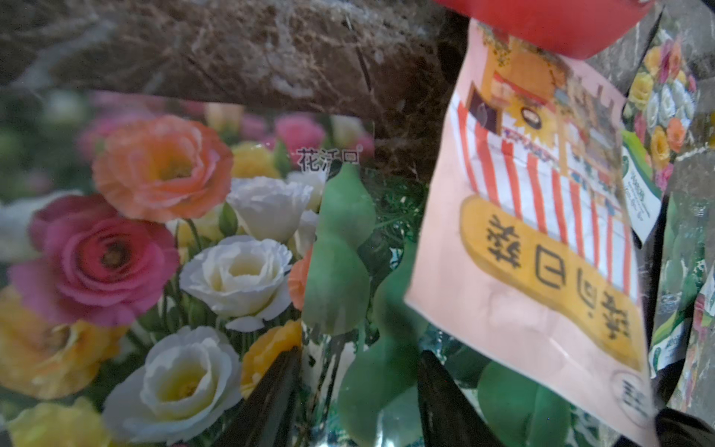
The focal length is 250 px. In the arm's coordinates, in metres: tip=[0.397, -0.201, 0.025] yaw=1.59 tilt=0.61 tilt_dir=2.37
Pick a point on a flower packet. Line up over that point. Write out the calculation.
Flower packet: pixel (649, 97)
Spot straight below the gripper: (355, 364)
Error right in the image ≈ 0.282 m
Error up in the image ≈ 0.143 m
Image right, in the arm's axes = (cos(yaw), sin(yaw)) = (cos(1.59), sin(1.59)) = (-0.019, 1.000)
Image up, in the arm's axes = (-sin(yaw), cos(yaw)) = (-1.000, -0.019)
Move = error right * image right + error up * image up = 0.282 * (-0.019, 1.000) + 0.143 * (-1.000, -0.019) = (-0.148, 0.279) m
Target = tip + move = (0.397, -0.201) + (-0.148, 0.279) = (0.249, 0.078) m
Distance to move = sqrt((-0.148)^2 + 0.279^2) = 0.316 m
Already lined up (within 0.02 m)? 0.316 >= 0.02, so no
